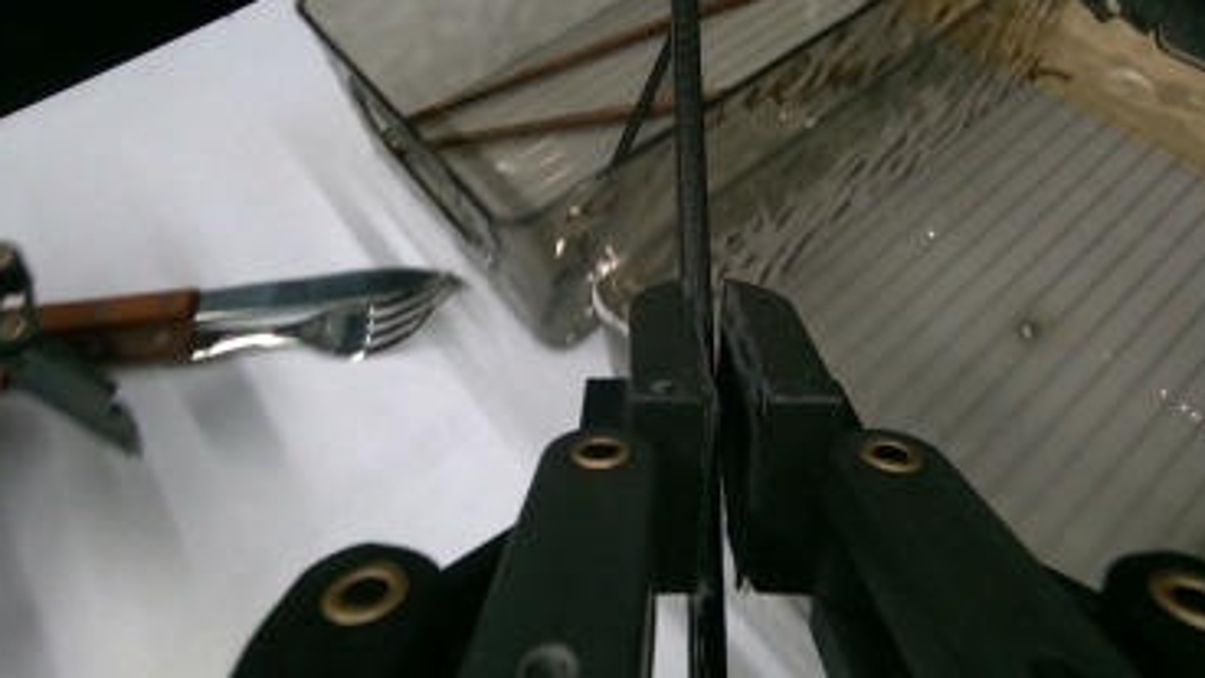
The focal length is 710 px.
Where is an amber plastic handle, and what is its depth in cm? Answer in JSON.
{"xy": [129, 329], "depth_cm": 27.5}
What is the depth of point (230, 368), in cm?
27.1
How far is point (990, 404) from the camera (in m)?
0.235
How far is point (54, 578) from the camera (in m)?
0.232
